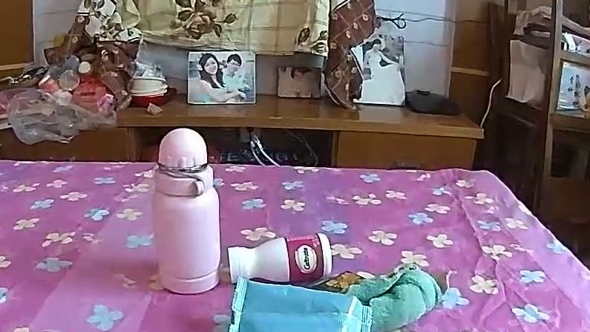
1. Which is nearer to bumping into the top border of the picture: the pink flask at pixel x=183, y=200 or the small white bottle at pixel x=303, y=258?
the pink flask
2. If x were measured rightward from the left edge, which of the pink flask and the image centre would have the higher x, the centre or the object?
the centre
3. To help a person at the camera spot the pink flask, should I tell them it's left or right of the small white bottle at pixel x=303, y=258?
left
